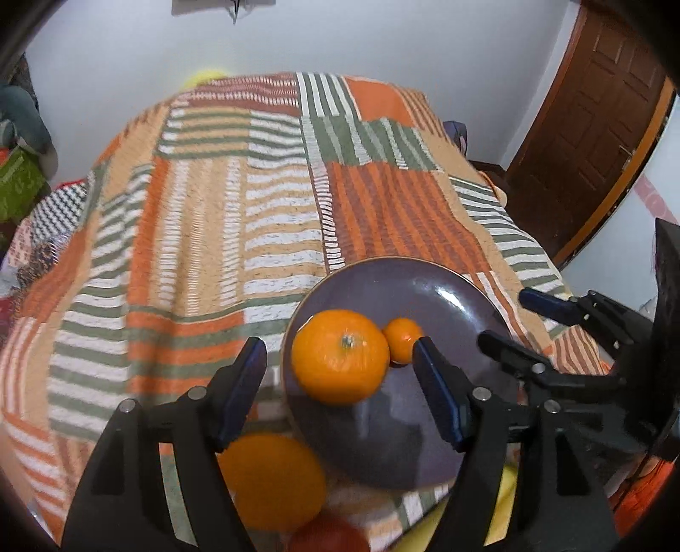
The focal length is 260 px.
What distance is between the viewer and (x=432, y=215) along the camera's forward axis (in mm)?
308

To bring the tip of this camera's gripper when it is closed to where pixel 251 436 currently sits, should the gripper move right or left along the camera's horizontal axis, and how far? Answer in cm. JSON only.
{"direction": "left", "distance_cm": 5.2}

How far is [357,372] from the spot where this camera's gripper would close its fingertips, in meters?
0.030

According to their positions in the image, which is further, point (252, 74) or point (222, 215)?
point (252, 74)

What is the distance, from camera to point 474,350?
0.199 m

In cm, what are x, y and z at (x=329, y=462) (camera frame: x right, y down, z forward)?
(-0.7, 12.1, 13.5)

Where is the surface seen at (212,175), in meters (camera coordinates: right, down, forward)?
(-0.147, -0.113, 0.258)

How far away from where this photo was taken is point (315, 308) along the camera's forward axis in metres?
0.199

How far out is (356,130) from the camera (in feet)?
1.168

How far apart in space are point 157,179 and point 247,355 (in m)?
0.244

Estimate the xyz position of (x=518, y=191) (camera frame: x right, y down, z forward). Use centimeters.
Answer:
(142.9, -66.3, 167.2)

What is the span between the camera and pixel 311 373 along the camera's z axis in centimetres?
14.6

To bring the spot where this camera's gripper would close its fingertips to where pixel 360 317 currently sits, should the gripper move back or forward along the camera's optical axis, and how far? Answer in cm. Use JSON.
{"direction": "forward", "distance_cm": 3.7}

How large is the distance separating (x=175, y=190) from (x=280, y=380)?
22.7 cm

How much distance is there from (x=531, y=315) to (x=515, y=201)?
201.0cm

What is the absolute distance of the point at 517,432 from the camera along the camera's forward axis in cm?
5.5

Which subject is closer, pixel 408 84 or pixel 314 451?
pixel 314 451

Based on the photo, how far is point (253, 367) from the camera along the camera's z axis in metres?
0.095

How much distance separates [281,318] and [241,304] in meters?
0.034

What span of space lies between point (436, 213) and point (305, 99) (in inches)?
11.24

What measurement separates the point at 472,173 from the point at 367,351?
0.426 m

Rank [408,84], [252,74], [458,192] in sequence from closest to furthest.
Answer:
[458,192], [252,74], [408,84]

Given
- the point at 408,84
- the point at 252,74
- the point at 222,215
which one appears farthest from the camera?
the point at 408,84

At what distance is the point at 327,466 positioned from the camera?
5.22 inches

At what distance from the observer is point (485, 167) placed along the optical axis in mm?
1767

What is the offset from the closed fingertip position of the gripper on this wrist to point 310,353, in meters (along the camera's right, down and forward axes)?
(-0.018, 0.012, 0.018)

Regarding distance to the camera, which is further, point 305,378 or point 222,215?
point 222,215
